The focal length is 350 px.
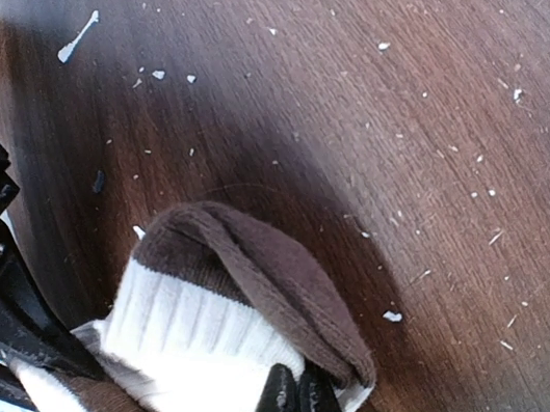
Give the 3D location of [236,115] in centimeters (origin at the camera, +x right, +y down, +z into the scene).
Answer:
(-1.2, -2.7, 10.5)

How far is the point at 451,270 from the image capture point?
3.26 inches

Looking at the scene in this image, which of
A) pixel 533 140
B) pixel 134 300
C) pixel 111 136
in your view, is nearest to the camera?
pixel 533 140

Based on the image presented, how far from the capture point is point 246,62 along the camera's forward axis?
104 millimetres

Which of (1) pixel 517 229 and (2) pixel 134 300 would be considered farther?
(2) pixel 134 300

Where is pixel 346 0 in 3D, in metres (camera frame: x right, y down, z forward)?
(0.021, -0.061, 0.092)

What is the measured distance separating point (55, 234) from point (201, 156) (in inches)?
3.44

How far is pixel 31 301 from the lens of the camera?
0.113 m

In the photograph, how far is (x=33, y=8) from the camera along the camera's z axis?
6.25 inches

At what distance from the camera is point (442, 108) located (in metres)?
0.083

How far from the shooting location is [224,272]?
96mm

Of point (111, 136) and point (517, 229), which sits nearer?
point (517, 229)

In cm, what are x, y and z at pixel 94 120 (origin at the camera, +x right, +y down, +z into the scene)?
(-7.4, -3.4, 12.9)

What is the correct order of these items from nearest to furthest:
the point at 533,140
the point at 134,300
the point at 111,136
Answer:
1. the point at 533,140
2. the point at 134,300
3. the point at 111,136

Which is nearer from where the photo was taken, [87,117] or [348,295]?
[348,295]

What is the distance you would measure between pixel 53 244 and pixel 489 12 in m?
0.189

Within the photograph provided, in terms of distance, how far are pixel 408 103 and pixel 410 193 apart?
0.024 metres

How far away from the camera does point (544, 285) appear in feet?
0.240

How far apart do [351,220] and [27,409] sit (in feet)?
0.437

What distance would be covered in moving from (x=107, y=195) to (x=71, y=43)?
0.083 meters

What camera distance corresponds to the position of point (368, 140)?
0.091 m

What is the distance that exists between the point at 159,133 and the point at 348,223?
7.0cm

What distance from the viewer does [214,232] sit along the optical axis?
9.3 cm
